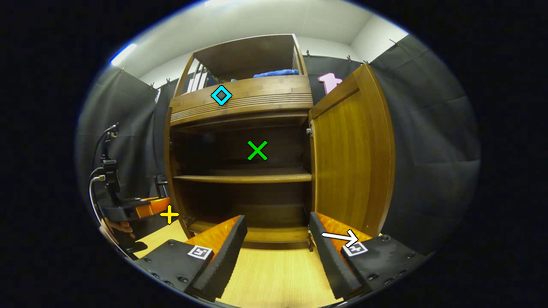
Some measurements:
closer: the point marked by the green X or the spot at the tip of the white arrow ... the spot at the tip of the white arrow
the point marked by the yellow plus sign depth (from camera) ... 79.0 cm
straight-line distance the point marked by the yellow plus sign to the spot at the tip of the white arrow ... 126.1 cm
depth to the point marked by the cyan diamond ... 38.5 cm
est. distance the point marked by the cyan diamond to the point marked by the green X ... 50.1 cm
